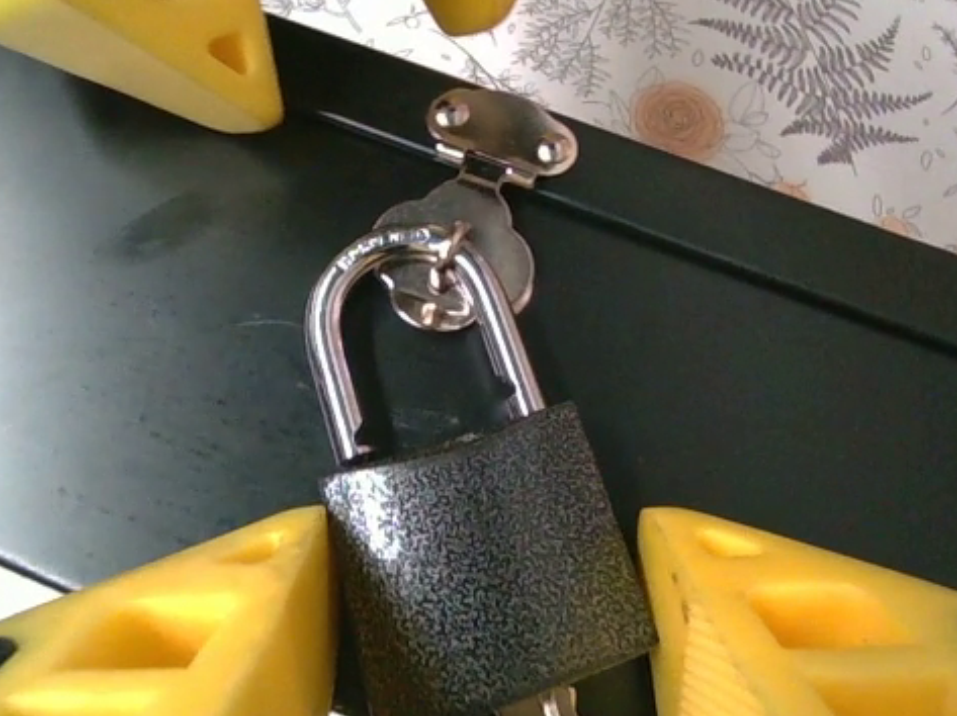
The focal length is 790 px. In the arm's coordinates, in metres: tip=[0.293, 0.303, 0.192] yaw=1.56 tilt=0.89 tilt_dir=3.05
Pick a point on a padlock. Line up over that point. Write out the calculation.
Padlock: at (484, 571)
Spot straight below the gripper: (489, 547)
Error right in the image ≈ -0.002 m
Error up in the image ≈ -0.004 m
Image right, in the arm's axes = (cos(yaw), sin(yaw)) = (cos(1.56), sin(1.56)) = (0.011, 1.000)
Image up, in the arm's axes = (-sin(yaw), cos(yaw)) = (-1.000, 0.011)
Move = error right * image right + error up * image up = -0.002 * (0.011, 1.000) + (-0.004) * (-1.000, 0.011) = (0.004, -0.002) m
New position = tip + move = (0.293, 0.303) + (0.004, -0.002) = (0.297, 0.301) m
Length of the move = sqrt(0.004^2 + (-0.002)^2) = 0.004 m
Already lined up (within 0.02 m)? 0.004 < 0.02, so yes
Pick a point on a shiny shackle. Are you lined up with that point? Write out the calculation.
Shiny shackle: at (328, 338)
Spot straight below the gripper: (489, 547)
Error right in the image ≈ -0.019 m
Error up in the image ≈ 0.024 m
Image right, in the arm's axes = (cos(yaw), sin(yaw)) = (cos(1.56), sin(1.56)) = (0.011, 1.000)
Image up, in the arm's axes = (-sin(yaw), cos(yaw)) = (-1.000, 0.011)
Move = error right * image right + error up * image up = -0.019 * (0.011, 1.000) + 0.024 * (-1.000, 0.011) = (-0.024, -0.019) m
New position = tip + move = (0.293, 0.303) + (-0.024, -0.019) = (0.269, 0.284) m
Length of the move = sqrt((-0.024)^2 + (-0.019)^2) = 0.031 m
Lined up (within 0.02 m)? 0.031 >= 0.02, so no
